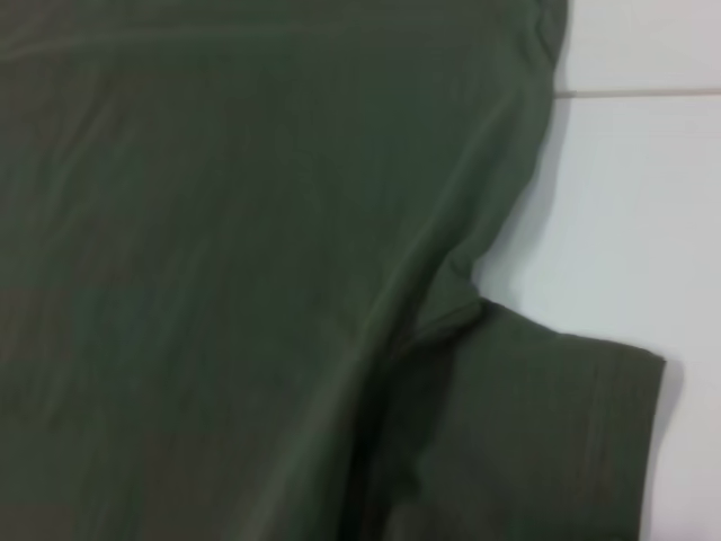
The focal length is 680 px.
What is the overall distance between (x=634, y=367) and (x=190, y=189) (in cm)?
21.9

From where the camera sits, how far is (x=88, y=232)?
1.116 feet

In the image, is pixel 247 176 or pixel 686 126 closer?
pixel 686 126

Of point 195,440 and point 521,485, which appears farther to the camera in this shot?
point 195,440

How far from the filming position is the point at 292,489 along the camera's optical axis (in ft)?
0.762

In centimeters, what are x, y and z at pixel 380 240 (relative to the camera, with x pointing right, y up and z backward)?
(0.6, 1.4, -29.4)

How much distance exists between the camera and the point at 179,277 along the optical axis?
31.1 cm

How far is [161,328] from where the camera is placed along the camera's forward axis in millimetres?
299

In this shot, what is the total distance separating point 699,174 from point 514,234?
75mm

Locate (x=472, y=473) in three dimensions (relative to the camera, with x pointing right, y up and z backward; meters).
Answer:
(0.036, -0.069, -0.234)

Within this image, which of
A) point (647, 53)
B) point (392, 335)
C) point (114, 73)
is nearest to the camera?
point (392, 335)

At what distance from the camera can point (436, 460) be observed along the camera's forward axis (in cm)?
23.9

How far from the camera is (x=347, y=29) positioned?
372mm

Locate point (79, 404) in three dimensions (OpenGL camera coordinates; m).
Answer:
(-0.121, -0.055, -0.289)

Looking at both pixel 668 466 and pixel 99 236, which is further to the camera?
pixel 99 236

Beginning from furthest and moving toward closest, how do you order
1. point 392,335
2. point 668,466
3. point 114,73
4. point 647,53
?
point 114,73 > point 647,53 > point 392,335 > point 668,466

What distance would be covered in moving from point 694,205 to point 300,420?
0.567ft

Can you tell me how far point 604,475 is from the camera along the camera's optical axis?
22.4cm

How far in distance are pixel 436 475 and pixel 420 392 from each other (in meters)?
0.030

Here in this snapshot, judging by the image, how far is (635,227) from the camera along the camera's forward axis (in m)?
0.268

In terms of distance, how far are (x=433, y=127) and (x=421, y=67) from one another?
0.138 feet

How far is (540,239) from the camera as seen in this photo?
276 millimetres
